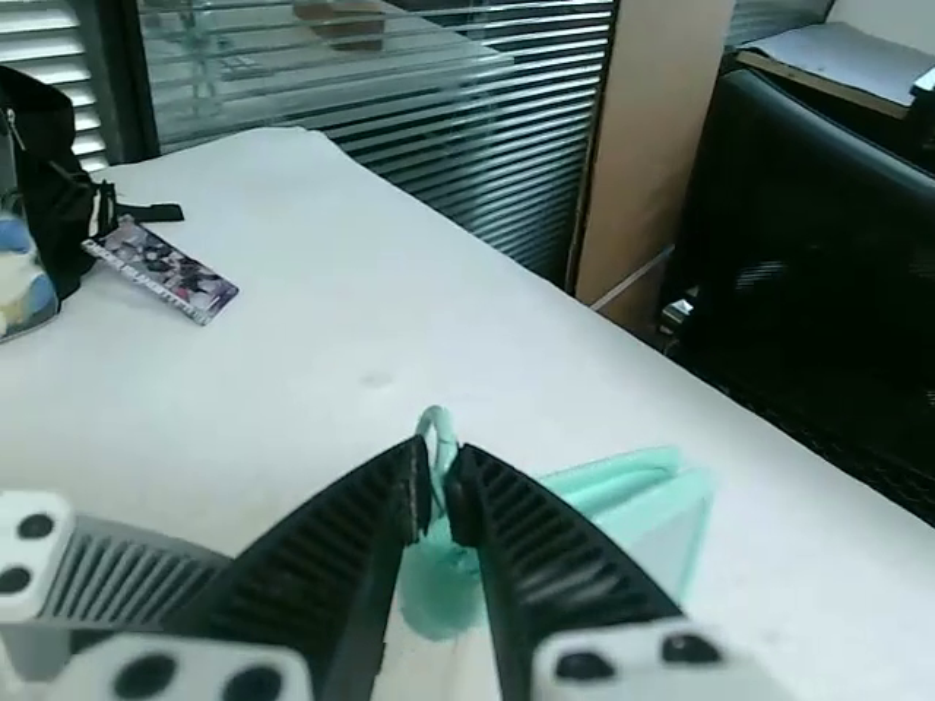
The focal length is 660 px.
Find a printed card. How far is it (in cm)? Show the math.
Location: (162, 270)
Edge pixels: (108, 233), (222, 308)
Size in pixels = sqrt((222 - 108)**2 + (308 - 233)**2) = 136 px
Real size ~ 10.3 cm
Depth = focal length * real size / size in pixels = 660 * 10.3 / 136 = 50.0 cm
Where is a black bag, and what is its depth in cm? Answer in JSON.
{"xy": [37, 175], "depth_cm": 44.6}
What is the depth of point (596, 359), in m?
0.539
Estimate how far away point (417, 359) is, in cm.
51.0
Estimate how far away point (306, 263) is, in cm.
58.7
